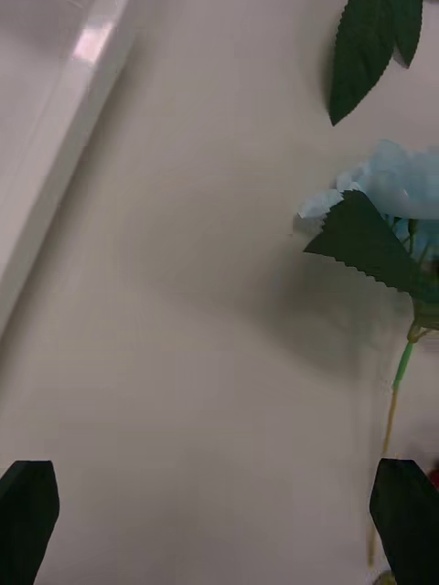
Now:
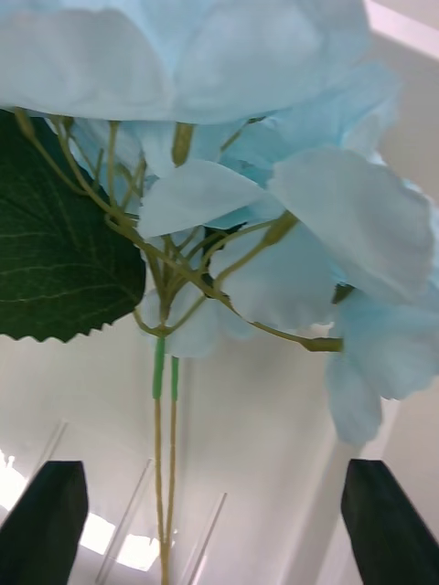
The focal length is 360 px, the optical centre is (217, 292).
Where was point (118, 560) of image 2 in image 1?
out of view
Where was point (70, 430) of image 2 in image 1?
out of view
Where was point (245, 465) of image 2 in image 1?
out of view
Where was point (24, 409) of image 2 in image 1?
out of view
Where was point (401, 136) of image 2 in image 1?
out of view
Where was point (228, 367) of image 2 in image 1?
out of view
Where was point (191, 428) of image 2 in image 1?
out of view
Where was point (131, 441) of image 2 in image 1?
out of view
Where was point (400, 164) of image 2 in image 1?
out of view
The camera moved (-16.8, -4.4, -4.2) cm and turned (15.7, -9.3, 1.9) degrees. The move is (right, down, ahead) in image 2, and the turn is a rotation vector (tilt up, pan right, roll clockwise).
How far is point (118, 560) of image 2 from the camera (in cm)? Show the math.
Match in image 1: out of view, so can't triangulate
Depth by eye: about 21.3 cm
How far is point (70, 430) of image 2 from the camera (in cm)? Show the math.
Match in image 1: out of view, so can't triangulate
Depth by eye: about 22.2 cm
